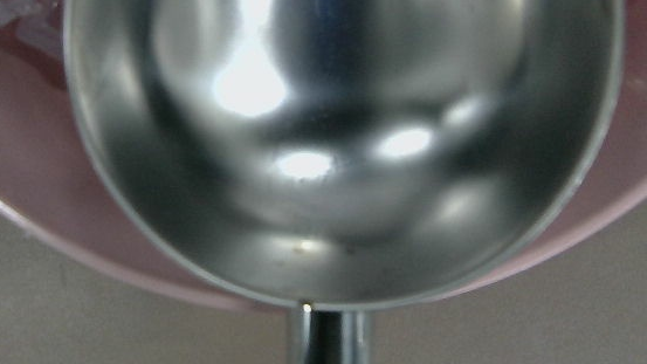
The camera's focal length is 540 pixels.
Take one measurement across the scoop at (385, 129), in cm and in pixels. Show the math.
Physical span ≈ 10.3 cm
Edge pixels: (80, 129), (605, 129)
Span in the image = 605 - 80 = 525 px
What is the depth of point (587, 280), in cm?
21.0
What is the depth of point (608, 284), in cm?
21.0
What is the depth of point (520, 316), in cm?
21.6
